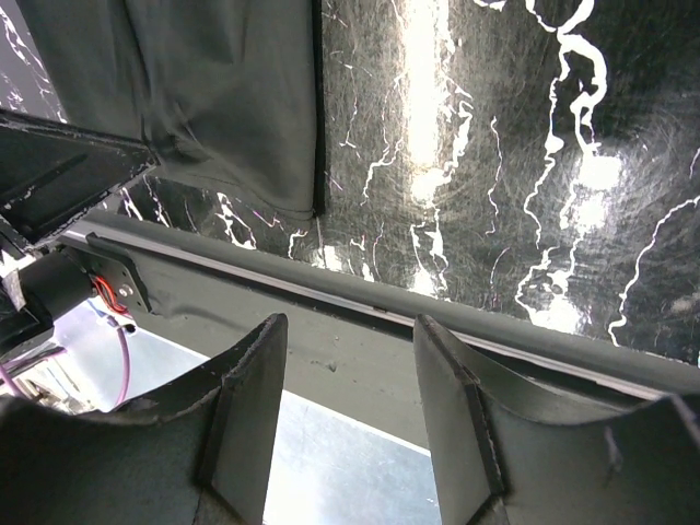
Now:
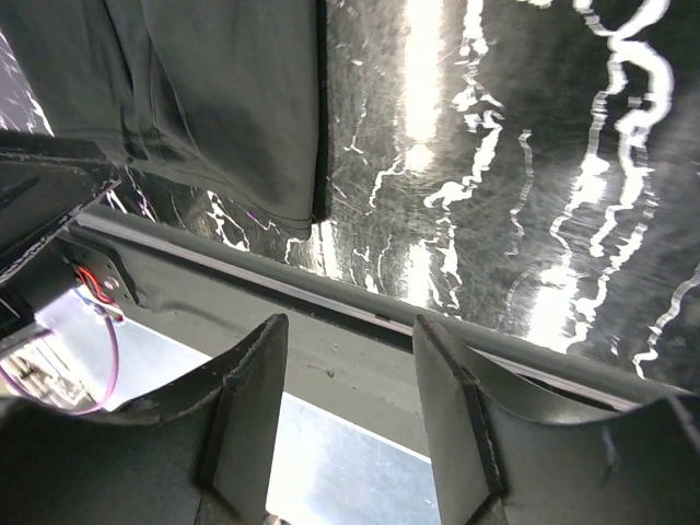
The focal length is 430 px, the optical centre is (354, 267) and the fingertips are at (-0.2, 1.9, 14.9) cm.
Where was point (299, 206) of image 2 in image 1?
[301, 199]
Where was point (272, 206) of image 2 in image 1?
[277, 200]
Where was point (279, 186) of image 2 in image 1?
[283, 181]
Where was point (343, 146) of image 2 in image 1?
[339, 141]
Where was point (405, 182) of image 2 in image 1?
[393, 171]
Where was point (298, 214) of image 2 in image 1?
[300, 207]
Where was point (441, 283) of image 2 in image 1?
[430, 266]
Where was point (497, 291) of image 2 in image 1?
[480, 270]
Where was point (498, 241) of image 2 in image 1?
[477, 220]
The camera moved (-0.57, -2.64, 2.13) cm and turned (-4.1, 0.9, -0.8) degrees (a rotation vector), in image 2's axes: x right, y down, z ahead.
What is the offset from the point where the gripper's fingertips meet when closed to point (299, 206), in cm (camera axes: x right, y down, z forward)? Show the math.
Same point in image 1: (301, 199)
Lens distortion: small
Corrected for the turn = (301, 199) rotated by (4.1, -0.9, 0.8) degrees = (295, 166)
Parallax in y = 166 - 206 = -40 px
Pixels from centre = 166 - 267 = -101 px
Depth = (focal length · move down - pixels from centre · move ahead) / parallax = (430 · (-2.64) - (-101) · 2.13) / (-40) = (-1135.2 - (-215.13)) / (-40) = -920.07 / (-40) = 23.0 cm
Right of the camera = (x - centre x) · depth / focal length = (299 - 354) · 23.0 / 430 = -2.9 cm
Down from the camera = (y - centre y) · depth / focal length = (206 - 267) · 23.0 / 430 = -3.3 cm
From the fingertips = (right, down, depth) - fingertips = (-2.9, -3.3, 23.0) - (-0.2, 1.9, 14.9) = (-2.7, -5.2, 8.1) cm
If I closed now, would that point be between the fingertips? no
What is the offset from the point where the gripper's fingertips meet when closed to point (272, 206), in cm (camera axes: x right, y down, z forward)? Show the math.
Same point in image 1: (277, 200)
Lens distortion: small
Corrected for the turn = (277, 200) rotated by (4.1, -0.9, 0.8) degrees = (270, 167)
Parallax in y = 167 - 206 = -39 px
Pixels from centre = 167 - 267 = -100 px
Depth = (focal length · move down - pixels from centre · move ahead) / parallax = (430 · (-2.64) - (-100) · 2.13) / (-39) = (-1135.2 - (-213)) / (-39) = -922.2 / (-39) = 23.6 cm
Right of the camera = (x - centre x) · depth / focal length = (272 - 354) · 23.6 / 430 = -4.5 cm
Down from the camera = (y - centre y) · depth / focal length = (206 - 267) · 23.6 / 430 = -3.3 cm
From the fingertips = (right, down, depth) - fingertips = (-4.5, -3.3, 23.6) - (-0.2, 1.9, 14.9) = (-4.3, -5.2, 8.7) cm
If I closed now, would that point be between the fingertips? no
